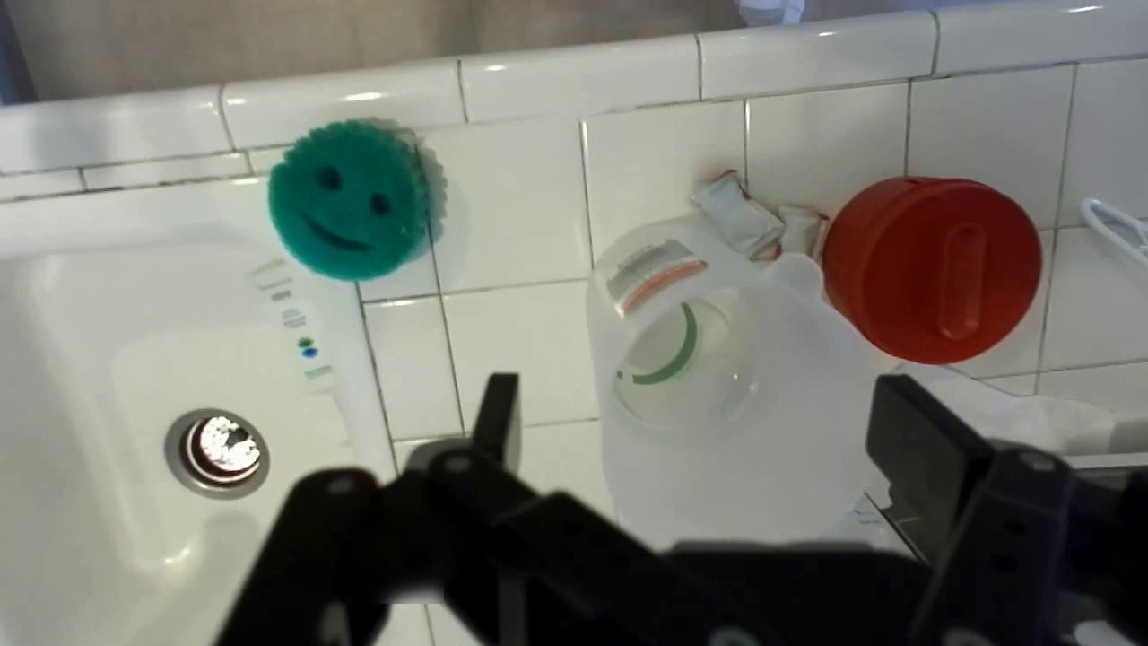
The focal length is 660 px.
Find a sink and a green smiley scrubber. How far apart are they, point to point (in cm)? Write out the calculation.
Sink: at (91, 377), depth ≈ 67.9 cm
Green smiley scrubber: at (350, 199), depth ≈ 40.9 cm
Difference in the image plane ≈ 38.3 cm
Depth difference = 67.9 − 40.9 = 27.0 cm
Total distance = √(difference in the image plane² + depth difference²) = √(38.3² + 27.0²) = 46.9 cm
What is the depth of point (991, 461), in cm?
11.8
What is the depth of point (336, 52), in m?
1.275
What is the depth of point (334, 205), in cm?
40.9
